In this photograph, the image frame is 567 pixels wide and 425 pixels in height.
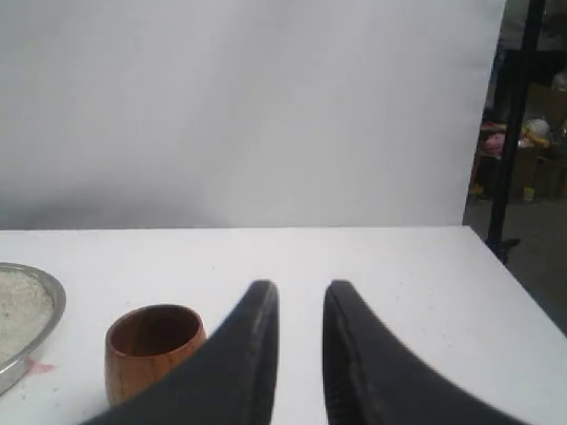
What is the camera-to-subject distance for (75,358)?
1.549ft

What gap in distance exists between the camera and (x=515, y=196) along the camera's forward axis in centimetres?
309.7

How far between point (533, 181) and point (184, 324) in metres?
3.149

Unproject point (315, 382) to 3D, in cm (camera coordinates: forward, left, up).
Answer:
(43.8, -2.6, -14.2)

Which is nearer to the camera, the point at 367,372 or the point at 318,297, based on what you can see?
the point at 367,372

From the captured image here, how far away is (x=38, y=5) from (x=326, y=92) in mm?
376

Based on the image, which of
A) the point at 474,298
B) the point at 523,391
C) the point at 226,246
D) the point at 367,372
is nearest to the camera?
the point at 367,372

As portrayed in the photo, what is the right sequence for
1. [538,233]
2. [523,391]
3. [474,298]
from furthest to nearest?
[538,233]
[474,298]
[523,391]

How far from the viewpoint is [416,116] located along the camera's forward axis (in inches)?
26.88

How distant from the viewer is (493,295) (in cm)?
56.9

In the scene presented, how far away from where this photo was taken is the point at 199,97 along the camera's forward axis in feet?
2.267

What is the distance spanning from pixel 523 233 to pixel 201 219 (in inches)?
88.66

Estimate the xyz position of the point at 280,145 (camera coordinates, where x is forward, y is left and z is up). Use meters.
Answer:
(0.707, 0.004, 0.092)

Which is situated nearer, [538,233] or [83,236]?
[83,236]

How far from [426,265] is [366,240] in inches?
3.78

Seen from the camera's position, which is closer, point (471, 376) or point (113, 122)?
point (471, 376)

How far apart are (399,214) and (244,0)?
1.166ft

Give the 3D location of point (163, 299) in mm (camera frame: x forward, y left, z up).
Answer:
(563, 128, -93)

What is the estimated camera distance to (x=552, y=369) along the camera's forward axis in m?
0.452

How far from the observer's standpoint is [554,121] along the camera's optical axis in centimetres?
338.7

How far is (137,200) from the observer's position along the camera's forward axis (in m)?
0.767

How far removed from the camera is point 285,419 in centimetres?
40.1

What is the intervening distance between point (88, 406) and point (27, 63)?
47.1cm
